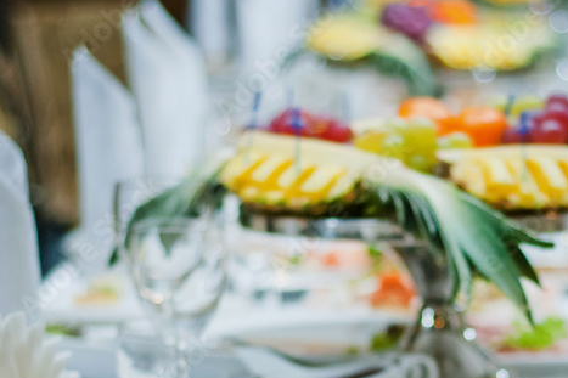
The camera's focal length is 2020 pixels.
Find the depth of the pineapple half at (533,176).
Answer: approximately 151.2 centimeters
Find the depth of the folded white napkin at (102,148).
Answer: approximately 221.9 centimeters
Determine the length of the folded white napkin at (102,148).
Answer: approximately 24.0 centimeters
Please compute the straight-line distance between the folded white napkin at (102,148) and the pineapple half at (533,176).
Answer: approximately 83.7 centimeters
